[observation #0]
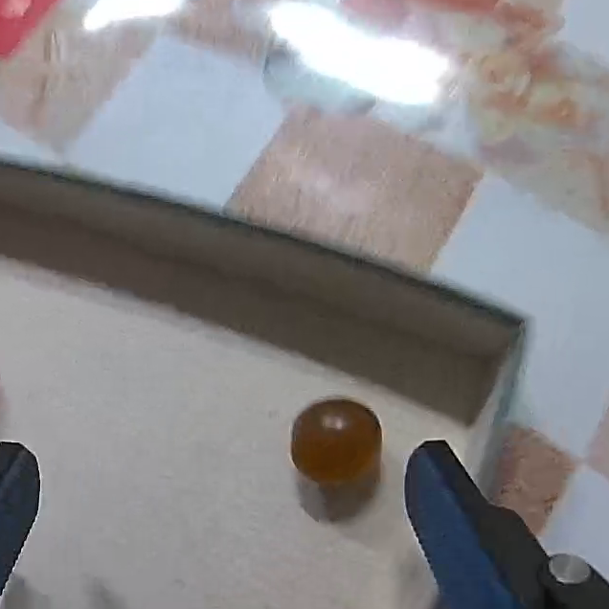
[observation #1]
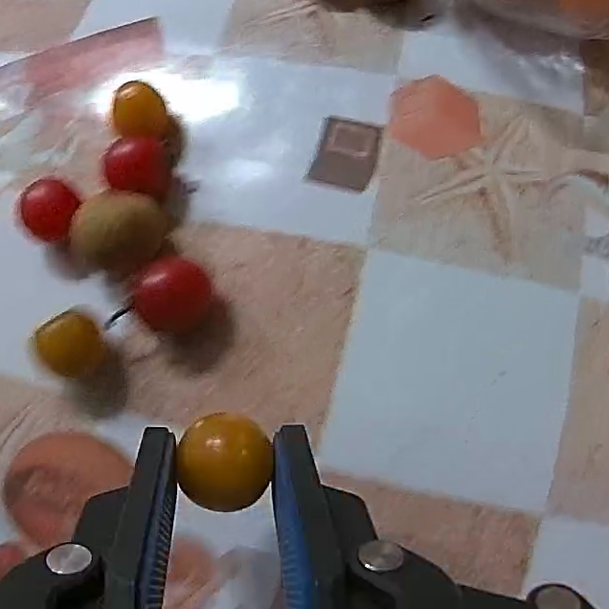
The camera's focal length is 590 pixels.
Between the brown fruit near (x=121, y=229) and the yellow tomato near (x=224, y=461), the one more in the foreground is the yellow tomato.
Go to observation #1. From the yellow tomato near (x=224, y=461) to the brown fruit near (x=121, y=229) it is 7.8 centimetres.
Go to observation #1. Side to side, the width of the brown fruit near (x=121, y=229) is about 2.8 centimetres.
